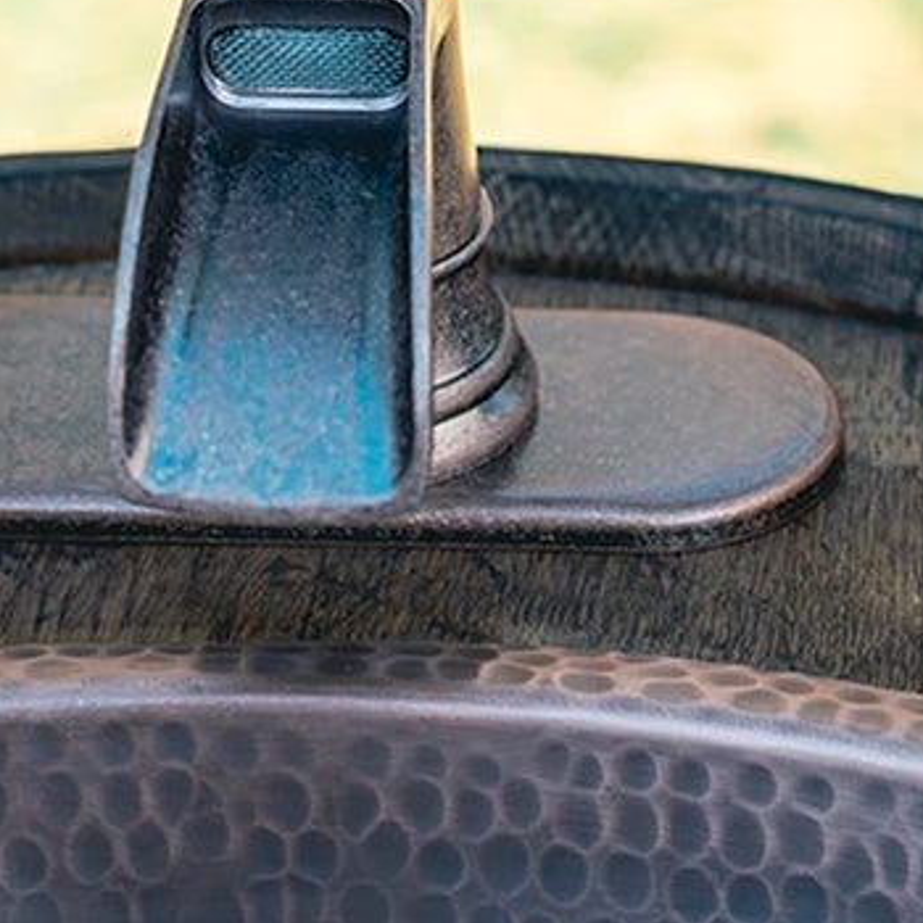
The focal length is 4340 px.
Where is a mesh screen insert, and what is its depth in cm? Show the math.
Pixel: (309, 61)
Endpoints: (207, 59), (407, 64)
Size in pixels = √((407 − 207)² + (64 − 59)²) = 200 px
Actual size ≈ 3.0 cm
Depth = focal length × actual size / size in pixels = 4340 × 3.0 / 200 = 65.1 cm
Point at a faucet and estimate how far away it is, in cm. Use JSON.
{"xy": [323, 122], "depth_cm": 65.3}
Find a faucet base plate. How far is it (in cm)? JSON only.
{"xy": [573, 476], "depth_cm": 68.8}
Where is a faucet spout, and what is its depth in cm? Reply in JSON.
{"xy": [286, 212], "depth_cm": 64.7}
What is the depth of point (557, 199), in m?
0.78
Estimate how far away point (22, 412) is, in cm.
70.7
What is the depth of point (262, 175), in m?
0.65
